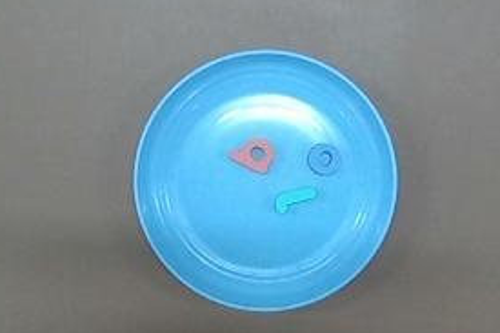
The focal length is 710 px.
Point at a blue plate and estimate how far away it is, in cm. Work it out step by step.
Pixel: (264, 166)
Edges: (135, 181), (397, 181)
Size in the image = 397 − 135 = 262 px
Actual size ≈ 19.7 cm
Distance from the camera = focal length × actual size ÷ size in the image = 710 × 19.7 ÷ 262 = 53.4 cm
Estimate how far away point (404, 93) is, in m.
0.55
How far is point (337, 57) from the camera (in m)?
0.54
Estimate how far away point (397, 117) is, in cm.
54.9
